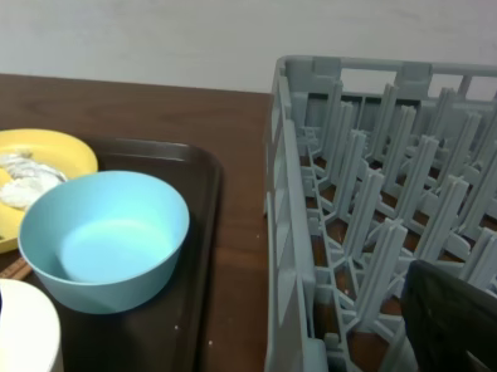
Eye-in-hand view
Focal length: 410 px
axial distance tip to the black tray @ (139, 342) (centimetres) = 11.3
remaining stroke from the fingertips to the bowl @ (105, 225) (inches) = 8.3
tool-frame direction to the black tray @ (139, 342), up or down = down
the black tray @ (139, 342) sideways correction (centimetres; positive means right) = -3.5
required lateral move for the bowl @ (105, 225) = left
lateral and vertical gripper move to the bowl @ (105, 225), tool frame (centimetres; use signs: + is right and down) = -7.4, 12.7
